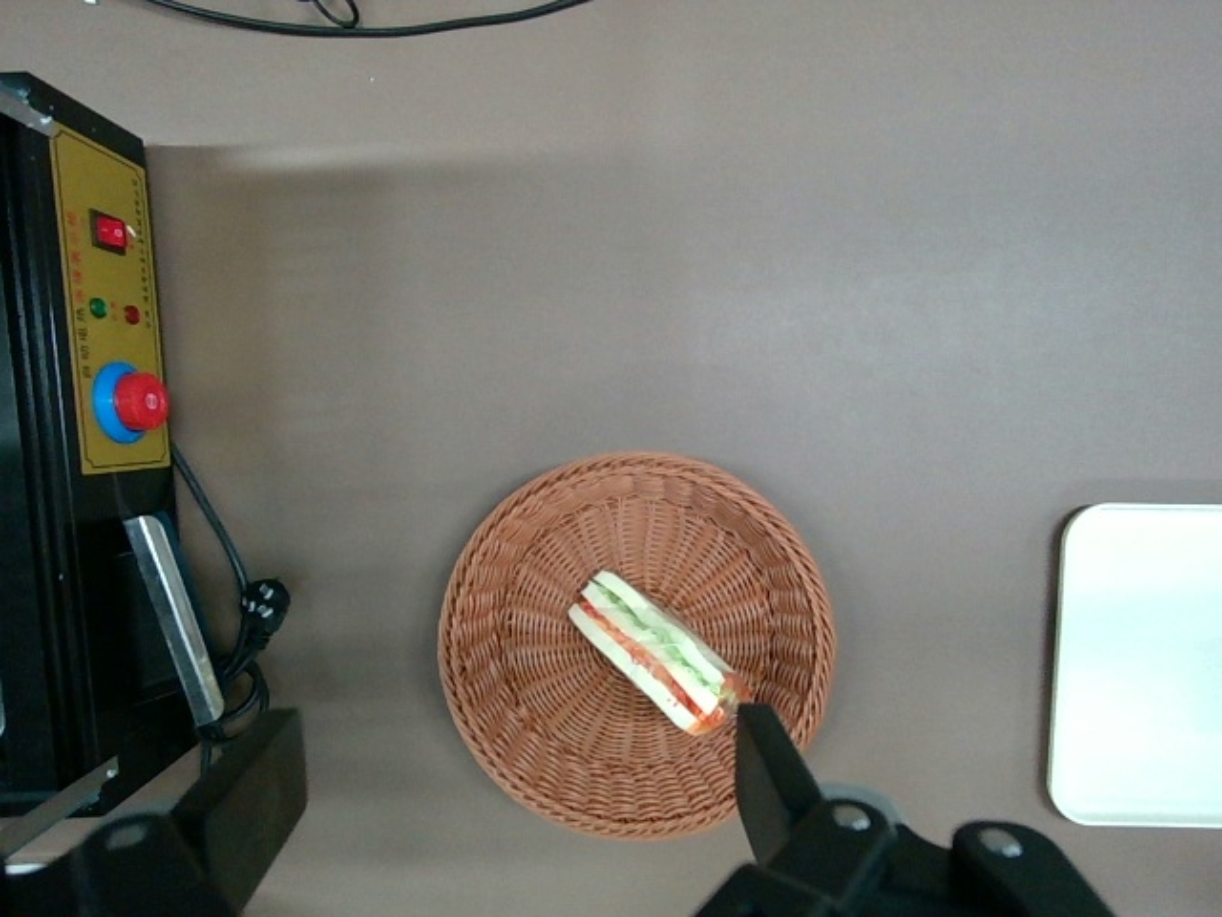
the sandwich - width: 52 millimeters
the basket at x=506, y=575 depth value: 581 millimeters
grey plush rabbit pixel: not found
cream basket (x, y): cream basket not visible
